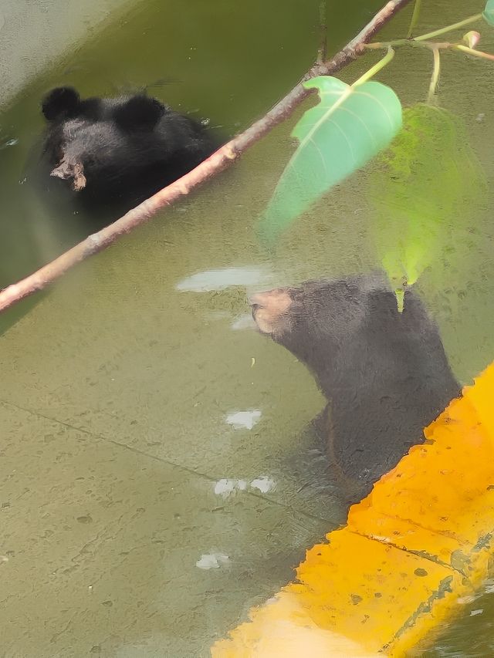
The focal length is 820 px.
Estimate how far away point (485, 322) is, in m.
0.734
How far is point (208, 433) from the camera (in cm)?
73.8
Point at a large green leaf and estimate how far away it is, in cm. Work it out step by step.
Position in the image: (424, 194)
Opposite edges: (401, 286), (443, 110)
Apparent size = sqrt((443 - 401)^2 + (286 - 110)^2) = 181 px
Real size: about 12.0 cm
Distance from the camera = focal length * real size / apparent size = 820 * 12.0 / 181 = 54.4 cm
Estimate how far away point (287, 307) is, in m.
0.768
